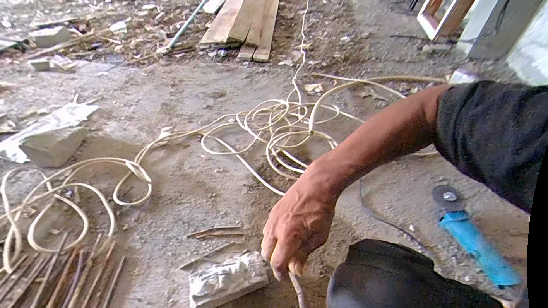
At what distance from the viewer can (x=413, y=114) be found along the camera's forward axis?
342 millimetres

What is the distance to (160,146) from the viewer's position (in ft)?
3.334

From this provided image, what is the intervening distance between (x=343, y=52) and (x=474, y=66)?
80.5 cm

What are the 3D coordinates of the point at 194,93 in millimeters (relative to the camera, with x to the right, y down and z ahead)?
(-421, -321, 1306)

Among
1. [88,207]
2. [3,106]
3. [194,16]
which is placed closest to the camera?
[88,207]

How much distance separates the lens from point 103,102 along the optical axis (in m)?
1.262

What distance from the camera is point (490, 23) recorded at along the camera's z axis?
4.586 ft

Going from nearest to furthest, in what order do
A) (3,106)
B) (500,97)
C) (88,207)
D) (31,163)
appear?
1. (500,97)
2. (88,207)
3. (31,163)
4. (3,106)

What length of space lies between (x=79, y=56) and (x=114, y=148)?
3.887 feet

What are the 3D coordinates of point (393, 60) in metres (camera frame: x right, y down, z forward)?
(0.770, -0.600, 1.589)

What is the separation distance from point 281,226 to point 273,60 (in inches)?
58.98

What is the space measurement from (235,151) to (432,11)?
2166 mm

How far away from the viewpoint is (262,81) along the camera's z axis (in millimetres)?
1396

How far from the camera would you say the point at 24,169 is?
2.977 ft

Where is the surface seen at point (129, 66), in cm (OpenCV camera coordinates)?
(-92.9, -55.9, 158.0)

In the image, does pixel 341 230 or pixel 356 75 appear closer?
pixel 341 230

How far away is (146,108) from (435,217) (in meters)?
1.290

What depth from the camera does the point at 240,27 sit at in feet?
6.799

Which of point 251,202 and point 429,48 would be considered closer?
point 251,202

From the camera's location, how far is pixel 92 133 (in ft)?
3.496

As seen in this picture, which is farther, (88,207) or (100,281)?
(88,207)

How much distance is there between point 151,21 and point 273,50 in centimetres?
139.5

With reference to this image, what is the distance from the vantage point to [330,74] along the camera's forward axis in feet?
4.757
